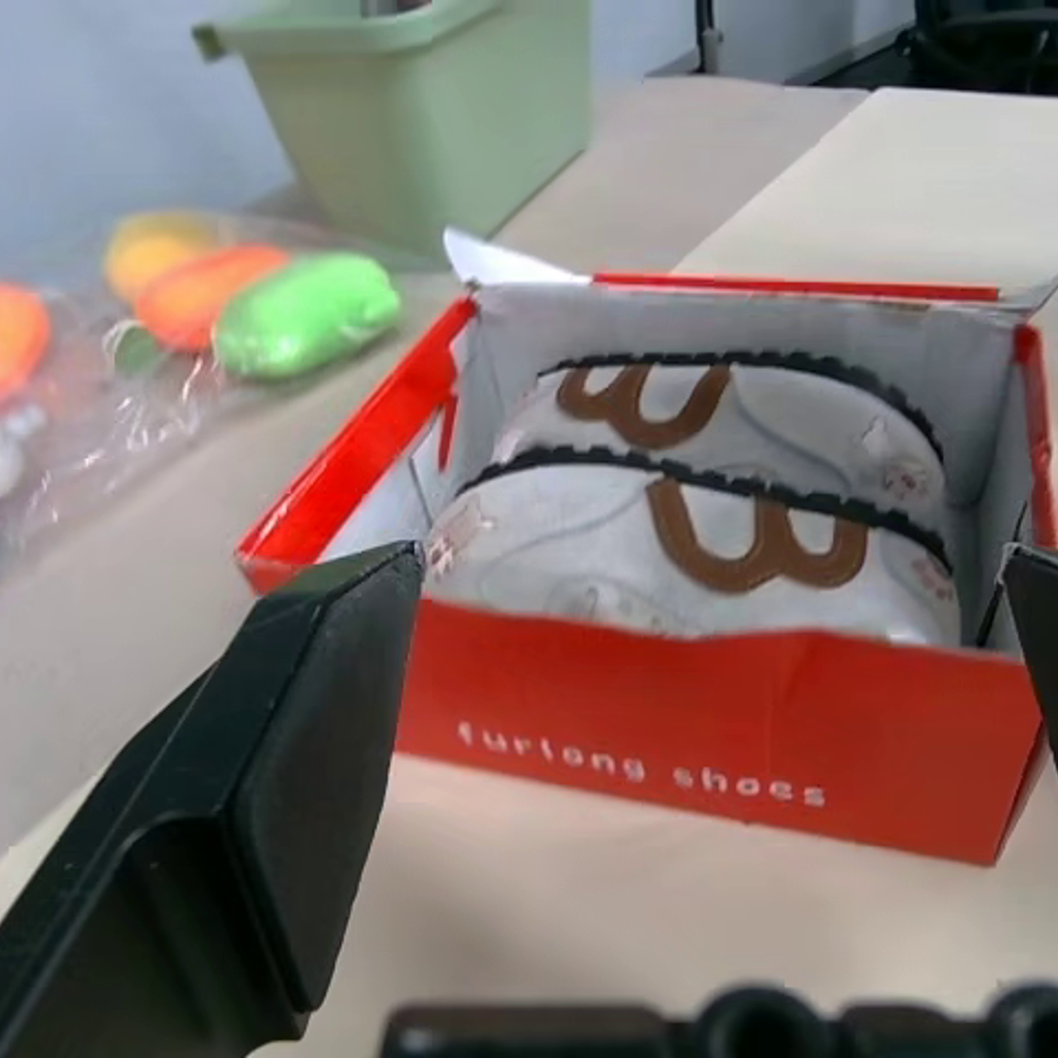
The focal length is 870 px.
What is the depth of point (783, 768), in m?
0.206
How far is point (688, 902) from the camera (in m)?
0.215
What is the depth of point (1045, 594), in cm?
9.7
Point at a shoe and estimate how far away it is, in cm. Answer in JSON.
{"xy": [635, 541], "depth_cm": 23.2}
